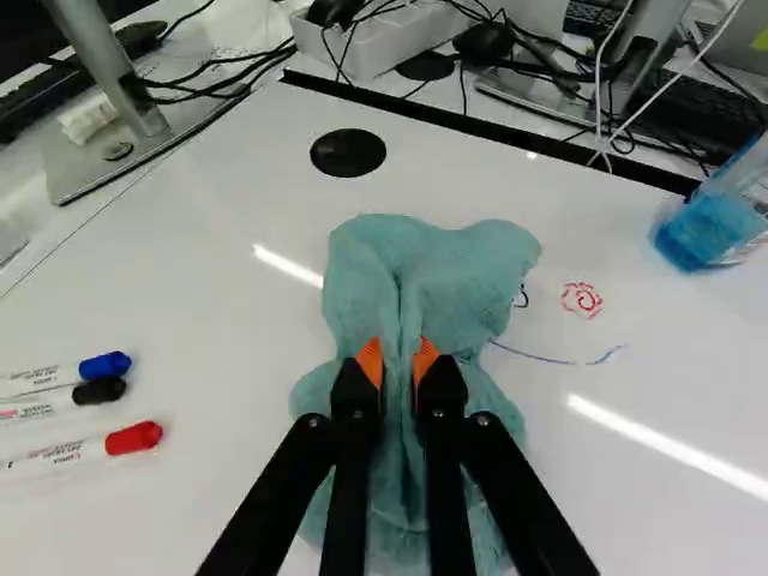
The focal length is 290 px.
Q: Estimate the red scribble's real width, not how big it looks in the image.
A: 3.6cm
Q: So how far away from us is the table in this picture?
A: 23.5cm
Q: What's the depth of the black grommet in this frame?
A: 33.5cm
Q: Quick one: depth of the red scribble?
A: 24.7cm
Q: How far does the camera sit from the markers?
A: 17.4cm
